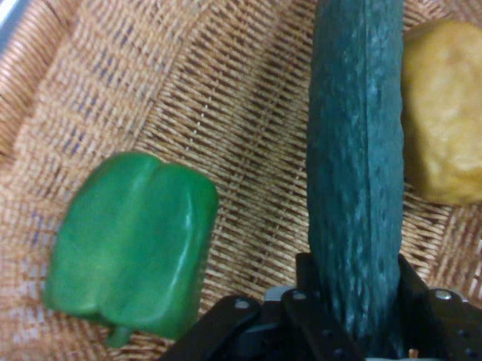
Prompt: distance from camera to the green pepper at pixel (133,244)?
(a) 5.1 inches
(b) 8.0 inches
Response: b

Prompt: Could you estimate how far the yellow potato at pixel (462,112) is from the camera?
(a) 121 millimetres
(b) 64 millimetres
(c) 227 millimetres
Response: c

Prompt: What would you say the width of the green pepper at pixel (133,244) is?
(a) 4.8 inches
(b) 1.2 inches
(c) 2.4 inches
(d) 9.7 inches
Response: c

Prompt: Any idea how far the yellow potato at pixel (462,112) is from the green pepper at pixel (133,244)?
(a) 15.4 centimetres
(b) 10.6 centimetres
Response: a

